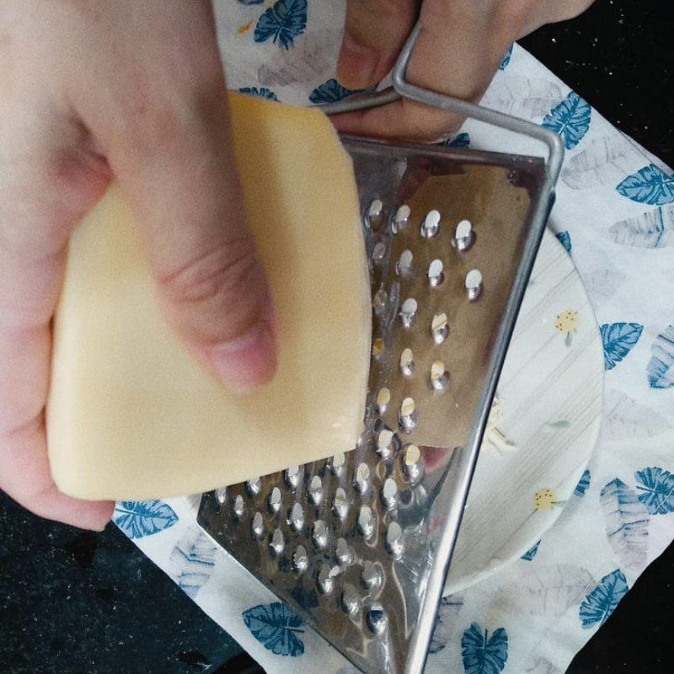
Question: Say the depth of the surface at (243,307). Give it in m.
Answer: 0.252 m

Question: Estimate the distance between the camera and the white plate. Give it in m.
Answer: 0.377 m

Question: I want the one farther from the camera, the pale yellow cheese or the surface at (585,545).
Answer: The surface at (585,545)

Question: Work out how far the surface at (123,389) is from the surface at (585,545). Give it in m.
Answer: 0.202 m

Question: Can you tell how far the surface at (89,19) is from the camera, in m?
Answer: 0.227 m

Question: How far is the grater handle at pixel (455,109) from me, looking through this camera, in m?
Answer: 0.303 m

